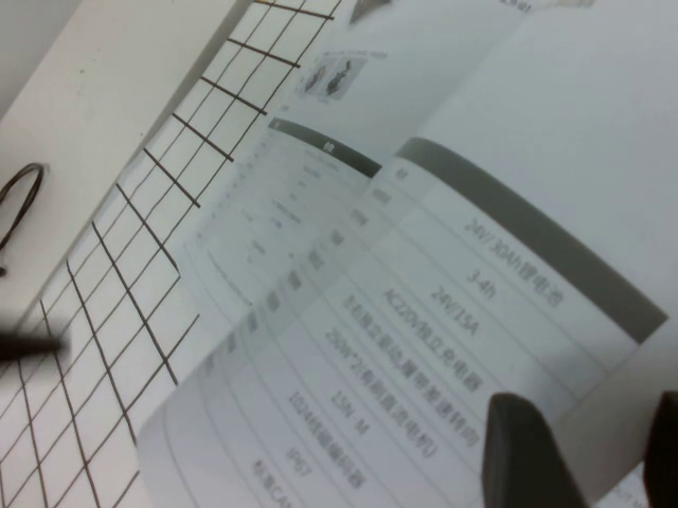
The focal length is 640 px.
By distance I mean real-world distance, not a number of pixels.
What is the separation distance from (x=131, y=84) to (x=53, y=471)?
43.8 cm

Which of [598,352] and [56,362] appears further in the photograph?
[56,362]

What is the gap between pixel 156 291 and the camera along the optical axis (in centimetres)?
47.7

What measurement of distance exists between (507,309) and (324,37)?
391 mm

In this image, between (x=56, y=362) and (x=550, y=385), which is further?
(x=56, y=362)

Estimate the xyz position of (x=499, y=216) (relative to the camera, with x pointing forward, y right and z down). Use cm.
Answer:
(15.7, 3.9, -1.2)

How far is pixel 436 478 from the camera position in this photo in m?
0.145

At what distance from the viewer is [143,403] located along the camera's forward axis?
413 mm

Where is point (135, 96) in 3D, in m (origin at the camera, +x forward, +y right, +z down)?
(0.692, -0.216, -0.183)

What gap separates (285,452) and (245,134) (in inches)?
14.70

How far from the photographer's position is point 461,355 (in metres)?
0.149

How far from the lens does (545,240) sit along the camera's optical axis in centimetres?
14.8

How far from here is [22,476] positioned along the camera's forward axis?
48.0cm

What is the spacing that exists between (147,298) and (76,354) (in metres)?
0.089

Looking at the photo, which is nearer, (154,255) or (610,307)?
(610,307)

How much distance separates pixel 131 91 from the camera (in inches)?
27.83

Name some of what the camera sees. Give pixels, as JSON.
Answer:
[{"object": "open white book", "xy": [265, 212]}, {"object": "thin white paper page", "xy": [445, 286]}]

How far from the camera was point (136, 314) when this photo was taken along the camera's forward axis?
48.0 cm
